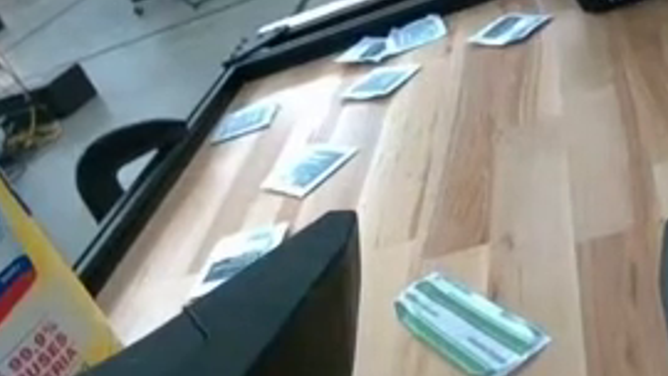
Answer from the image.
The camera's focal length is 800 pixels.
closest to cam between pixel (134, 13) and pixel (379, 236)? Pixel (379, 236).
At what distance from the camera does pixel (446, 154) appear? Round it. 52 centimeters.
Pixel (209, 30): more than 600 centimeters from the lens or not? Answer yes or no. No.
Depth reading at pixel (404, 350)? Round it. 38 centimeters.
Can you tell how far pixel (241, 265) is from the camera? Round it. 52 centimeters.
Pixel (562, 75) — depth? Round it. 56 centimeters.
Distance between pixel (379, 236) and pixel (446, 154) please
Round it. 9 centimeters.
